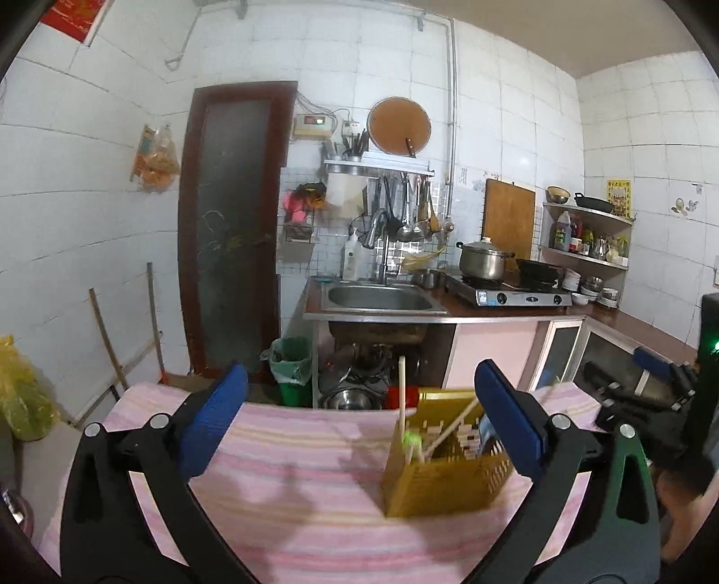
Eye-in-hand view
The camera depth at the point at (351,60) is 1.2 m.
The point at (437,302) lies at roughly 1.2 m from the camera.
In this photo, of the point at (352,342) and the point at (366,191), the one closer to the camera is the point at (352,342).
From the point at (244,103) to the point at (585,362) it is 2.5 m.
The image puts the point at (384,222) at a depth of 1.4 m.
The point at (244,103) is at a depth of 1.2 m.
